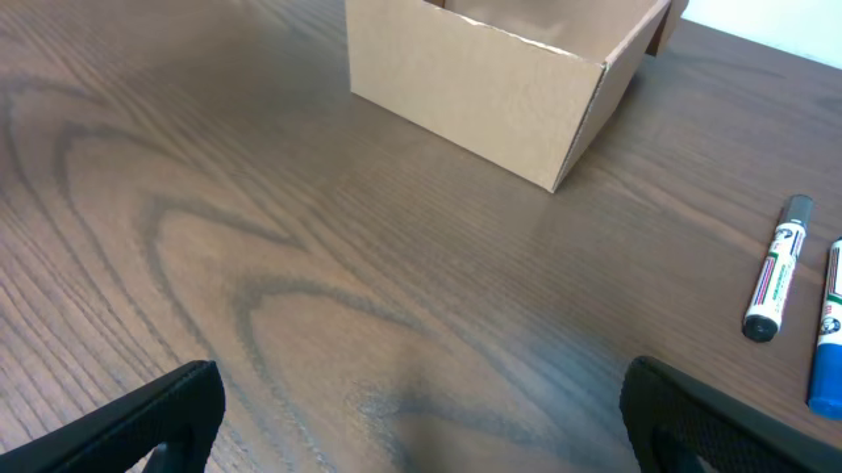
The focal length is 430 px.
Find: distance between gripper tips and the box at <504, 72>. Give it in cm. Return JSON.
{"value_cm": 22.5}
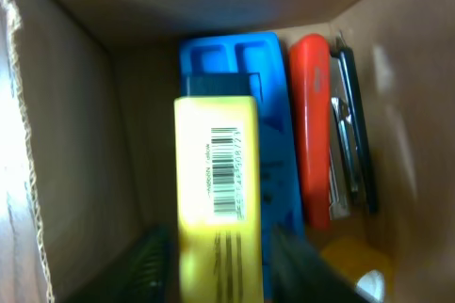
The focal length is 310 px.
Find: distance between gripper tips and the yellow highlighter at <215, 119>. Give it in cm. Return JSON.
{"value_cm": 4.0}
